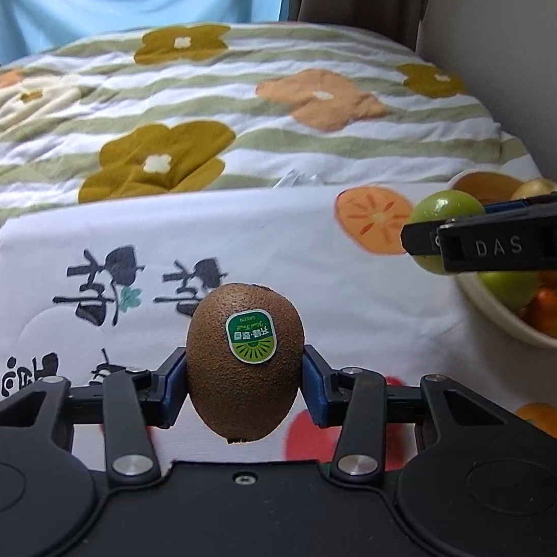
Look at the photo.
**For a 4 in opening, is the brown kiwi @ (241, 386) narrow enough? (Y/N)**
Y.

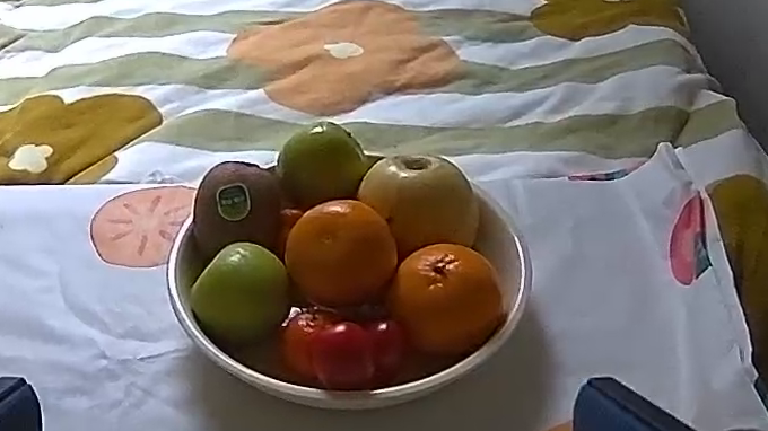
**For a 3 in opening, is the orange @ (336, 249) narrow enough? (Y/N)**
Y.

